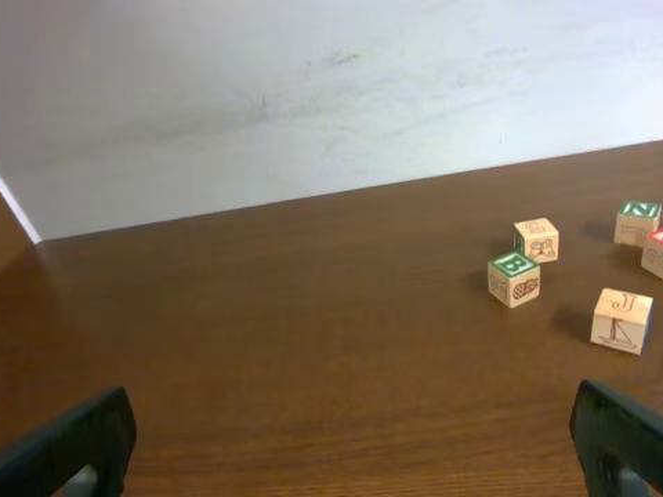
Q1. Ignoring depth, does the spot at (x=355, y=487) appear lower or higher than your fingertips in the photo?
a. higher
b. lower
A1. b

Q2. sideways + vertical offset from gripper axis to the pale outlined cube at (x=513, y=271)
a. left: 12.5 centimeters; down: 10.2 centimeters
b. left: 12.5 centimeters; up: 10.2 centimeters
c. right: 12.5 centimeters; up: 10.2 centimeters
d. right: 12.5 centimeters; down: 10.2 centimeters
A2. d

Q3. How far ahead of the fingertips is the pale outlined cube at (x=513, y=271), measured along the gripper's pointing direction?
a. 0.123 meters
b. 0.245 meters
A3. b

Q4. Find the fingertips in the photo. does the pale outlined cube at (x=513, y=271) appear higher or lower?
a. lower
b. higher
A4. b

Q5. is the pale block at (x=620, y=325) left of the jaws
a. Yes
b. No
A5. b

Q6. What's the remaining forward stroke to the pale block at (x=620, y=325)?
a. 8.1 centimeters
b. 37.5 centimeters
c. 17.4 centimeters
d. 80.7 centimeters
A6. c

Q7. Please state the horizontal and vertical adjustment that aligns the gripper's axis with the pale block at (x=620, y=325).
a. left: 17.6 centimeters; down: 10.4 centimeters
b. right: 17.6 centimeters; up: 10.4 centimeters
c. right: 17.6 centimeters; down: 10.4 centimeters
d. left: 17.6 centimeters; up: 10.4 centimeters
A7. c

